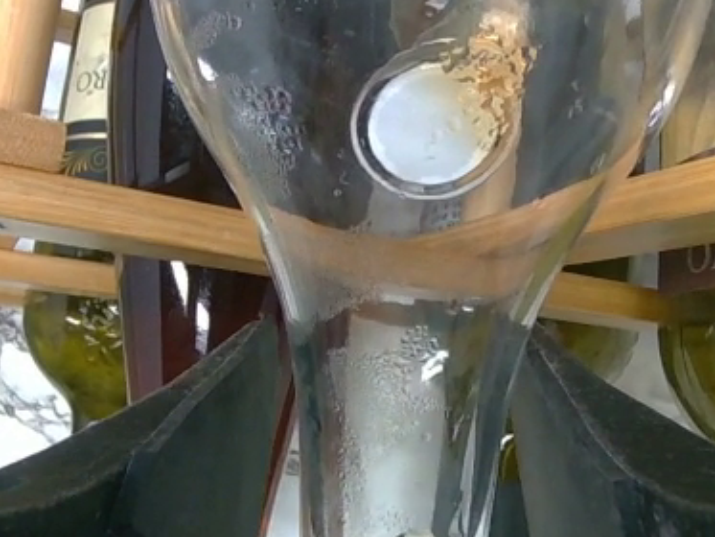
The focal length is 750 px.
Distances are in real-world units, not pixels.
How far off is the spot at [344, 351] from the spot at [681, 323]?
0.086 m
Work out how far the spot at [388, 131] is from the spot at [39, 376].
0.355 m
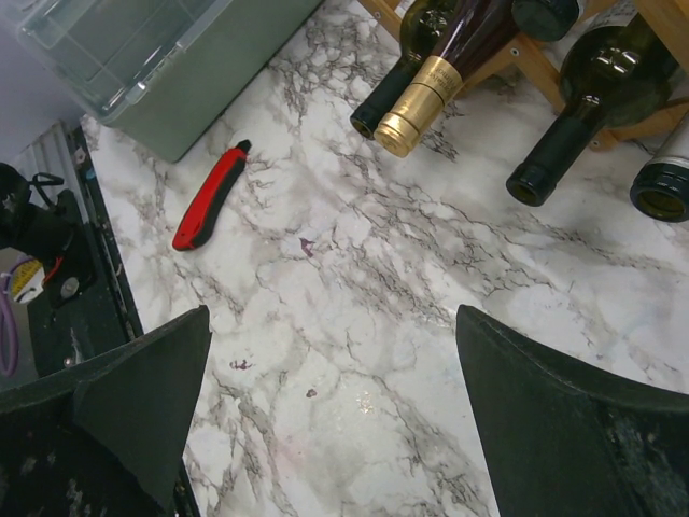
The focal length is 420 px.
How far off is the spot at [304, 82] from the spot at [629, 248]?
0.414 m
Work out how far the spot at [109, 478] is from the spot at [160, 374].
0.028 m
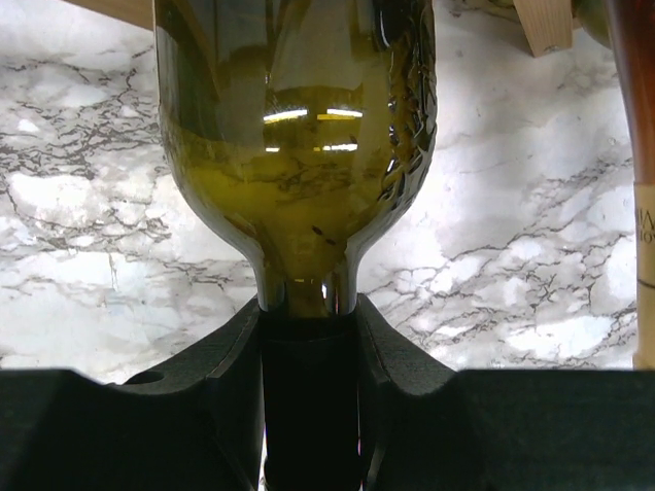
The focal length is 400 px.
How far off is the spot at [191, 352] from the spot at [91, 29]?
0.169 m
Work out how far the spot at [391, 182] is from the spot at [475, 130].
0.155 m
